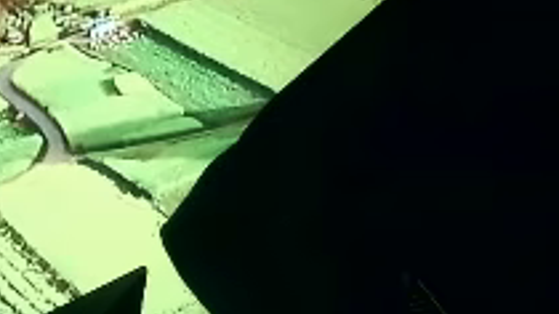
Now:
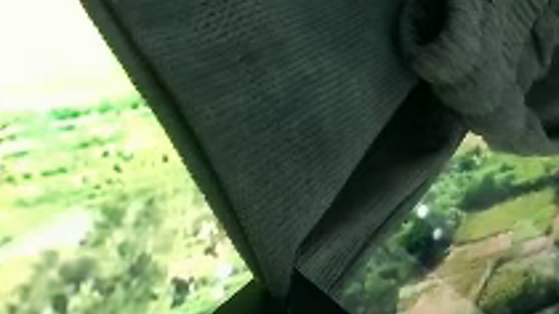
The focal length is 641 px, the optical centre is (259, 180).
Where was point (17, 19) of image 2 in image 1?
[172, 307]
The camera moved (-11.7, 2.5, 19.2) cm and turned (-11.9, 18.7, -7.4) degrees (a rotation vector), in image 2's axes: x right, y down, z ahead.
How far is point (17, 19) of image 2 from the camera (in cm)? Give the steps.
Match in image 1: (172, 307)
Lens distortion: small
Corrected for the turn = (172, 307) rotated by (11.9, -18.7, 7.4) degrees = (-65, 150)
Parallax in y = 150 - 19 = 131 px
Pixels from centre = 150 - 180 = -30 px
Depth = (focal length · move down - pixels from centre · move ahead) / parallax = (641 · 2.5 - (-30) · 19.2) / 131 = (1602.5 - (-576)) / 131 = 2178.5 / 131 = 16.6 cm
